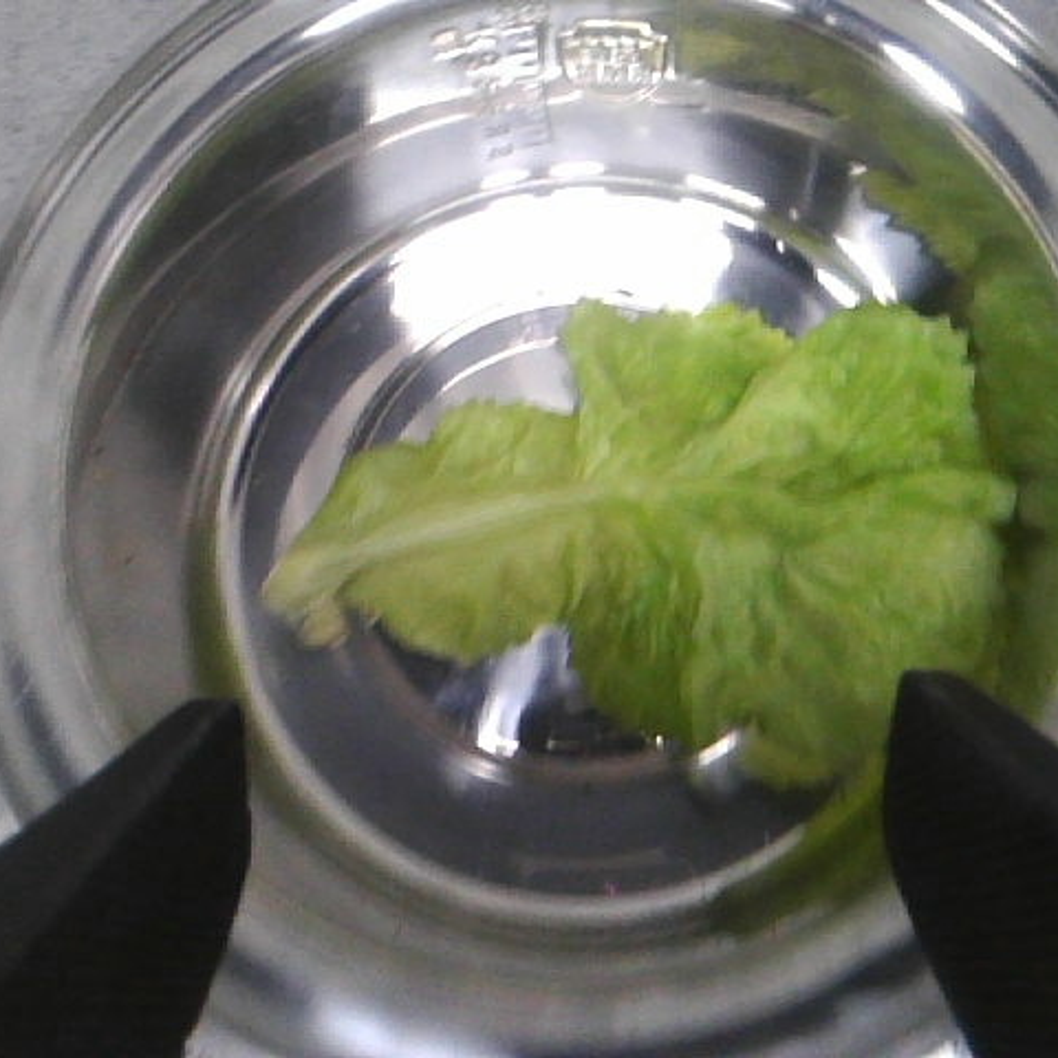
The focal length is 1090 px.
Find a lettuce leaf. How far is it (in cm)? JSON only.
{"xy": [759, 516], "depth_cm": 24.6}
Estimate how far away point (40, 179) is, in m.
0.229
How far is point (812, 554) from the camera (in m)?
0.238
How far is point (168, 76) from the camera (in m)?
0.239
